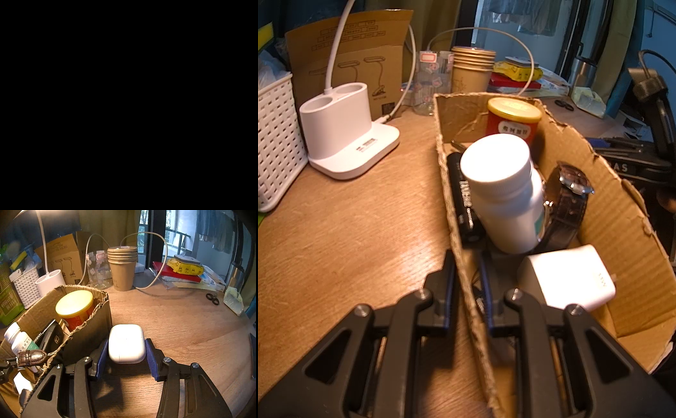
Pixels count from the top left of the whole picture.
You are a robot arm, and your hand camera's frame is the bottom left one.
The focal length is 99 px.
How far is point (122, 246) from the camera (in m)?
0.22
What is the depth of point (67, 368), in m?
0.07
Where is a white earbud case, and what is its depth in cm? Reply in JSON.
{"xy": [127, 343], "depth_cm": 10.7}
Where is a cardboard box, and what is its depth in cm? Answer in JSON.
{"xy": [96, 331], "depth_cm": 11.8}
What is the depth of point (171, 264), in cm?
29.7
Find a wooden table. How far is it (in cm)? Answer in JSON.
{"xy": [184, 322], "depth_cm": 18.3}
